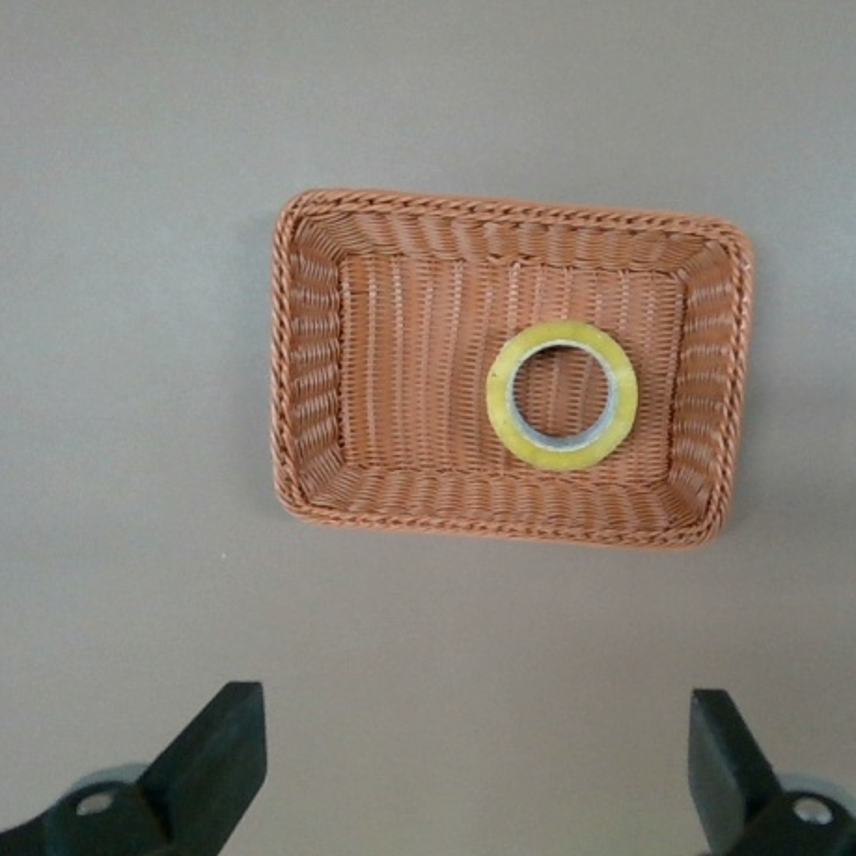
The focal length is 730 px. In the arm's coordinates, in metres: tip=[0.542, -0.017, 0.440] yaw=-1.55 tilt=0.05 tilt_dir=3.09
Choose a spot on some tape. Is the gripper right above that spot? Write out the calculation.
Tape: at (575, 452)
Going straight down, the gripper lands at: (514, 455)
Offset right in the picture ≈ 0.047 m
Offset up in the picture ≈ 0.010 m
Picture right, in the arm's axes = (cos(yaw), sin(yaw)) = (cos(-1.55), sin(-1.55)) = (0.021, -1.000)
Picture up, in the arm's axes = (-sin(yaw), cos(yaw)) = (1.000, 0.021)
Move = offset right × picture right + offset up × picture up = 0.047 × (0.021, -1.000) + 0.010 × (1.000, 0.021) = (0.011, -0.047) m
Goal = tip + move = (0.542, -0.017) + (0.011, -0.047) = (0.553, -0.064) m
Distance to move = √(0.011² + (-0.047)²) = 0.048 m
Lined up (within 0.02 m)? 0.048 ≥ 0.02, so no
